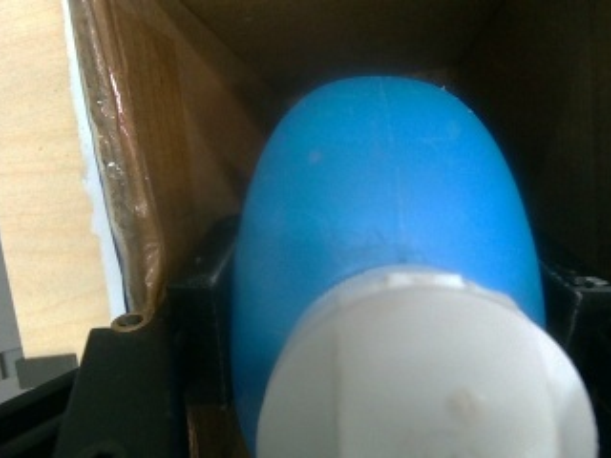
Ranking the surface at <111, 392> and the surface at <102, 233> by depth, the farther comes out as the surface at <102, 233>.
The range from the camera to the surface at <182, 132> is 0.097m.
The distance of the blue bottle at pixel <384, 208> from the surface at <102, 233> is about 0.245m.
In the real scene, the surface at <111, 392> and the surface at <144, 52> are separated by 0.062m, point to point.
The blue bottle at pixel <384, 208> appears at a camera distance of 0.074m.
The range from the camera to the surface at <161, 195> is 0.086m.
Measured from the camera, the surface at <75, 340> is 0.289m away.
